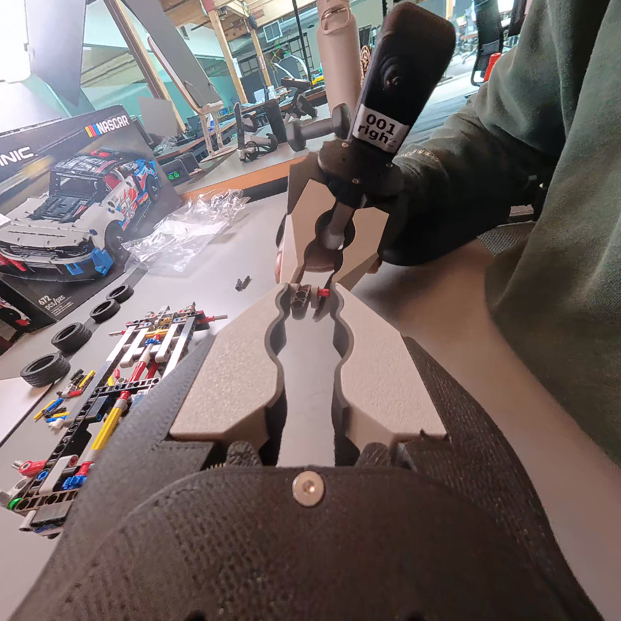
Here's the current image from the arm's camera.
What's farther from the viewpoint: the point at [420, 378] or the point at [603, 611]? point at [603, 611]
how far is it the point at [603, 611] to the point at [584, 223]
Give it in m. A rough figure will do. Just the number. 0.19
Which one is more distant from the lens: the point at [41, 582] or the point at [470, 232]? point at [470, 232]
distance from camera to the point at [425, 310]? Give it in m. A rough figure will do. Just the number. 0.25
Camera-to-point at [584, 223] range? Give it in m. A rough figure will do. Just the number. 0.16
